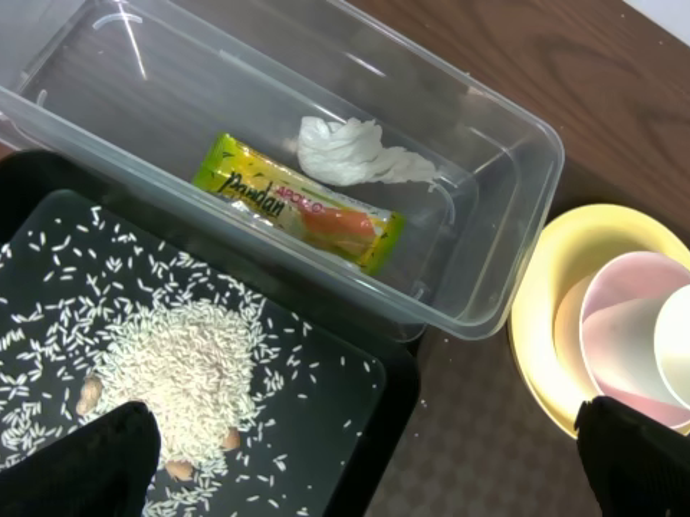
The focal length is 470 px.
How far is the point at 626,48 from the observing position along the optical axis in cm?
41.9

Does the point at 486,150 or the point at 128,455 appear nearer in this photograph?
the point at 128,455

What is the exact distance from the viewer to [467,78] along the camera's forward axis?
0.25 metres

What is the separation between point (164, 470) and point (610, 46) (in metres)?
0.49

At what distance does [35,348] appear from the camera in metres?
0.28

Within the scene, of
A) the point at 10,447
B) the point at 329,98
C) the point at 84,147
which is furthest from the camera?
the point at 329,98

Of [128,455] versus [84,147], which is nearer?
[128,455]

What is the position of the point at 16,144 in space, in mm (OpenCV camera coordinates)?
(-204, -71, 297)

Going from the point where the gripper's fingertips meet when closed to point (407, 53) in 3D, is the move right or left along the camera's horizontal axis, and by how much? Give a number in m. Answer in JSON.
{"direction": "right", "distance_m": 0.031}

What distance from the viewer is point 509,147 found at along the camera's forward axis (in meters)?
0.28

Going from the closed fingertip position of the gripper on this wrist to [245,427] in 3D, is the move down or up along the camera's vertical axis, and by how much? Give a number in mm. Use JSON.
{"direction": "down", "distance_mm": 71}

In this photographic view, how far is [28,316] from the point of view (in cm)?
28.1

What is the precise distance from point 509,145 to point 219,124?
19.4 centimetres

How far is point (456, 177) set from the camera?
33.6 cm

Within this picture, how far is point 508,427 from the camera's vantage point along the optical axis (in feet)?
1.07

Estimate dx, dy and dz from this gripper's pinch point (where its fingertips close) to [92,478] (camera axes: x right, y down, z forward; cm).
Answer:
(-4.3, 0.1, -2.0)

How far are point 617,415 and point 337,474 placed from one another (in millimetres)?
249

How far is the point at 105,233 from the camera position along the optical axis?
29.8cm

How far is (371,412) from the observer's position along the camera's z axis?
30.9cm

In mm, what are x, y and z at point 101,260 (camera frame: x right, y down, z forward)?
(-150, 1, 294)

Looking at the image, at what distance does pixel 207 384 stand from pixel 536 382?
227mm

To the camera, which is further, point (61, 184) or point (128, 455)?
point (61, 184)

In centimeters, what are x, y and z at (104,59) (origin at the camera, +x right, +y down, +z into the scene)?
(-16.2, -13.4, 31.9)

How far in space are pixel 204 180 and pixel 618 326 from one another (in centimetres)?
28.3

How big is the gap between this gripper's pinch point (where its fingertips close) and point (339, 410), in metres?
0.22

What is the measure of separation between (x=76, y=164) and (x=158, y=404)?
15.1cm

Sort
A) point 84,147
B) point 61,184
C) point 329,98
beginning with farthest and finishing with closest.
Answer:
point 329,98, point 61,184, point 84,147
